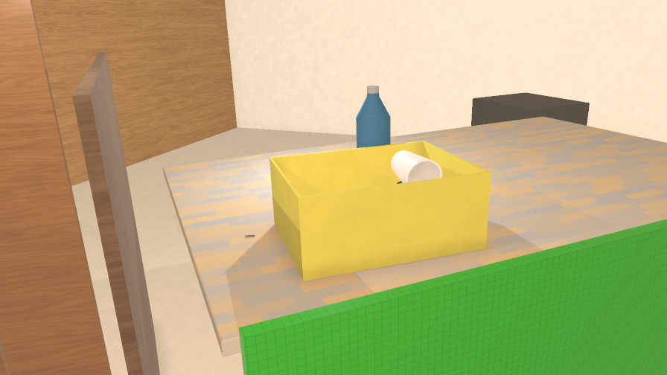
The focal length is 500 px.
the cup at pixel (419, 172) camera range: 1124 mm.
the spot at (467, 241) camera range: 1050 mm.
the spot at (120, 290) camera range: 696 mm.
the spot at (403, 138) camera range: 2046 mm.
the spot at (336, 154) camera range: 1224 mm.
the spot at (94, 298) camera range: 1320 mm.
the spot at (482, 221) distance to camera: 1046 mm.
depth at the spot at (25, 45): 1106 mm.
